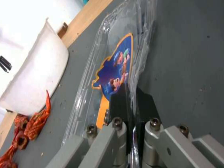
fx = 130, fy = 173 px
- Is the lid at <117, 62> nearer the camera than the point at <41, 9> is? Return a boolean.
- True
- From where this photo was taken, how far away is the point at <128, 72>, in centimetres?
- 14.8 centimetres.
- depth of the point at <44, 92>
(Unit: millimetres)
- 320 millimetres.
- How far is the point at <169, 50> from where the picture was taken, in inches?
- 5.7 inches.
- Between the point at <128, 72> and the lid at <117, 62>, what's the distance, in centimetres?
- 2.9 centimetres.
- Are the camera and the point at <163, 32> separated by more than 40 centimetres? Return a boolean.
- False
